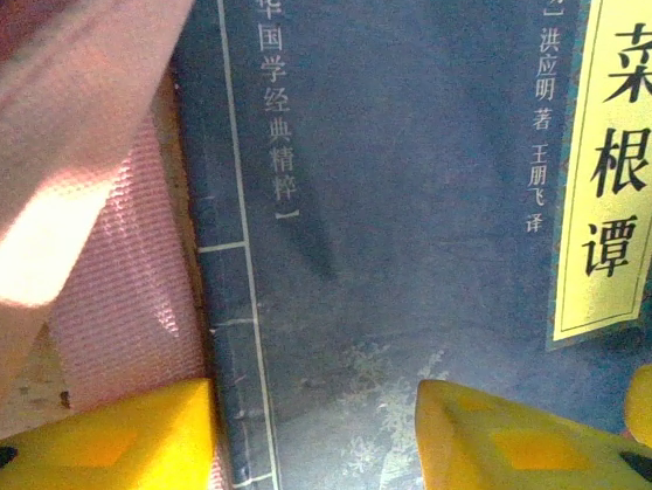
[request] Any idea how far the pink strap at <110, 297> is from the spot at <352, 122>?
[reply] 53 mm
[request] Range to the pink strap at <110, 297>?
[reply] 78 mm
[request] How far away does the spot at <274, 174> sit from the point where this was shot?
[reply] 79 mm
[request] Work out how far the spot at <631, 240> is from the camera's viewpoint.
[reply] 114 mm
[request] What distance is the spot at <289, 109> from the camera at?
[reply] 77 mm
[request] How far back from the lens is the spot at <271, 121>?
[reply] 77 mm
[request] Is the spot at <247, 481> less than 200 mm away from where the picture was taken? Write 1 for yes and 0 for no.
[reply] 1
